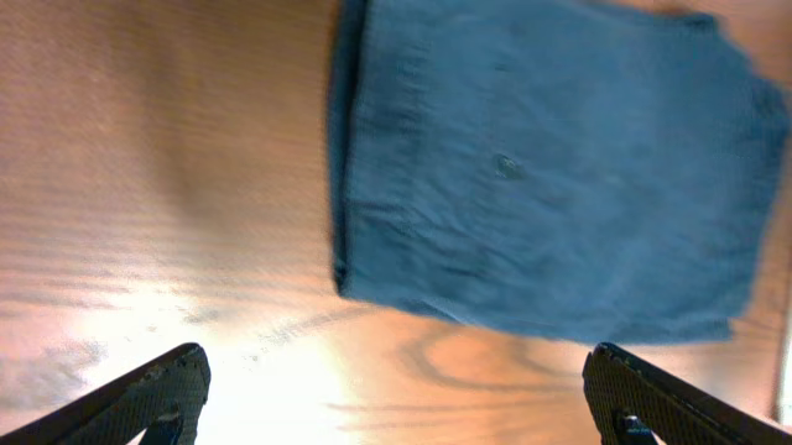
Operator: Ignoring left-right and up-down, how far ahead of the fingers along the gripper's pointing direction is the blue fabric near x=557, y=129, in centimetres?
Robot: 24.8
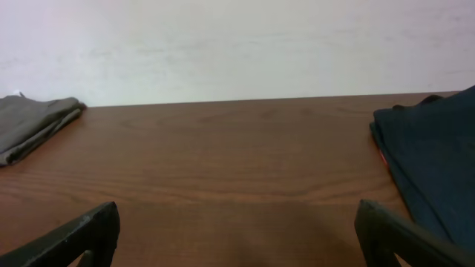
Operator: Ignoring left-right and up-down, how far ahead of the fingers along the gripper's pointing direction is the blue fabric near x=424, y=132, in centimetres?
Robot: 27.8
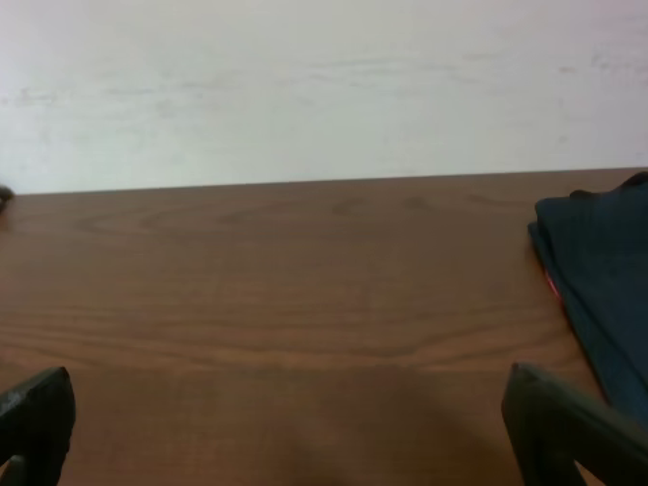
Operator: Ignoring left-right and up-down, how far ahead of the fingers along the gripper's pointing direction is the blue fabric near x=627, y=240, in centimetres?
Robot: 27.8
